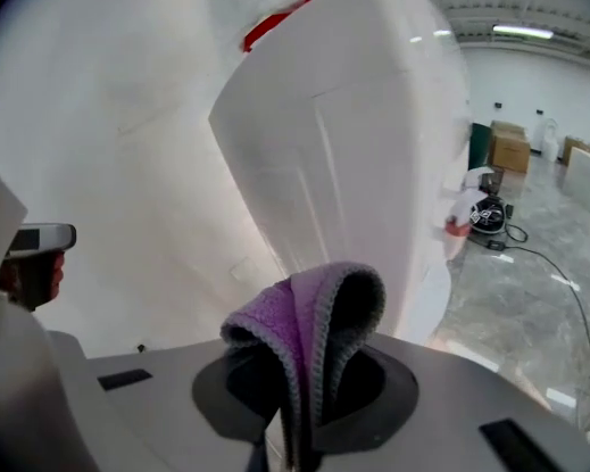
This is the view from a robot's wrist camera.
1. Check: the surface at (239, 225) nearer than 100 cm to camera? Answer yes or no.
yes
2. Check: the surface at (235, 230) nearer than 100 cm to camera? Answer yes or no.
yes
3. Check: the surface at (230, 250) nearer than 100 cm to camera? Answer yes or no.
yes
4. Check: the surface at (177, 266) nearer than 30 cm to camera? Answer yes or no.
no
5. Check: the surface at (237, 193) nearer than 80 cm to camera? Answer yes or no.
yes
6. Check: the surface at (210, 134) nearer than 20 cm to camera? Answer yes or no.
no
